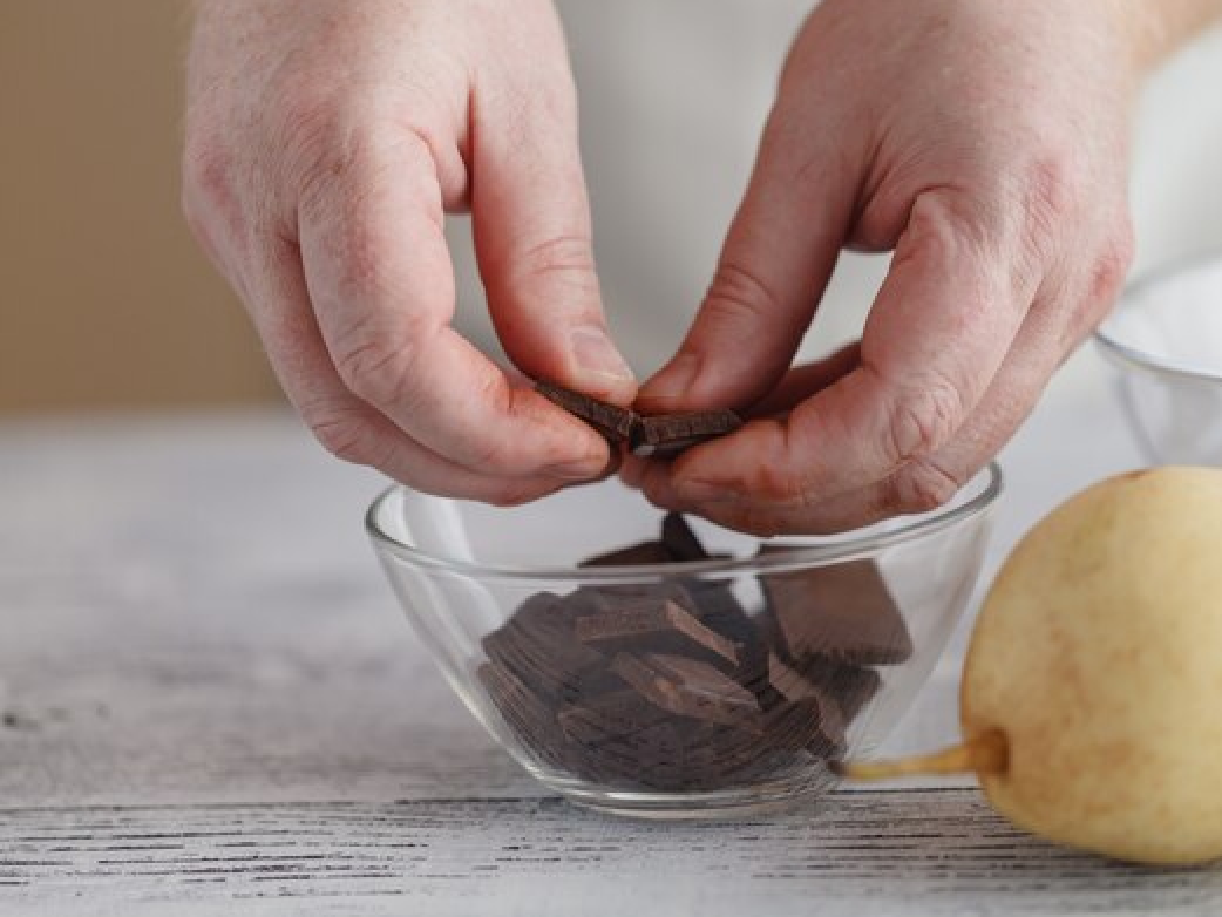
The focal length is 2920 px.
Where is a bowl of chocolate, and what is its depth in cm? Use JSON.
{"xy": [676, 636], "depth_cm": 57.2}
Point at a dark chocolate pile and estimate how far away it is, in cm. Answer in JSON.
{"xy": [695, 669], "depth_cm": 57.4}
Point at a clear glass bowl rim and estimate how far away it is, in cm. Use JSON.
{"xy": [688, 566], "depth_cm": 57.3}
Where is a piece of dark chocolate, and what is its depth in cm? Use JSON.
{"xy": [653, 632], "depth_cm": 57.2}
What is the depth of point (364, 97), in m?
0.60
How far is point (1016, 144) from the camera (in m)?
0.62
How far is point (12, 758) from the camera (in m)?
0.69
